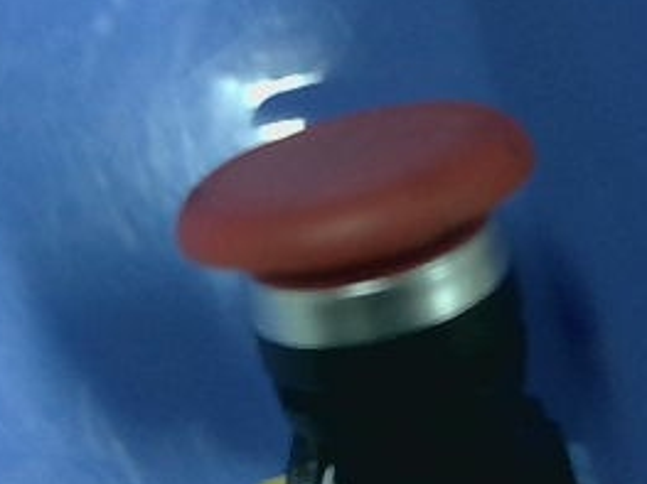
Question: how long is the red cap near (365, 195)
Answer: 3.6 centimetres

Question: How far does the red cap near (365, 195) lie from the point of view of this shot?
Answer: 10.8 centimetres

